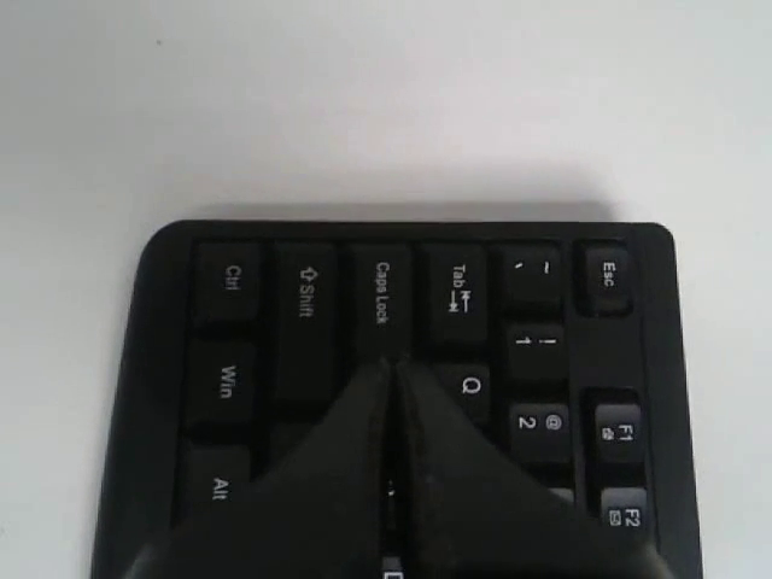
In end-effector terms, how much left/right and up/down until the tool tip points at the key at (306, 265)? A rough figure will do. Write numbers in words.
left two centimetres and up two centimetres
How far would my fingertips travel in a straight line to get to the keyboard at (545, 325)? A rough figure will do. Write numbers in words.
five centimetres
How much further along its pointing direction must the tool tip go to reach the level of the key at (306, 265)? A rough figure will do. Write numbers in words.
four centimetres
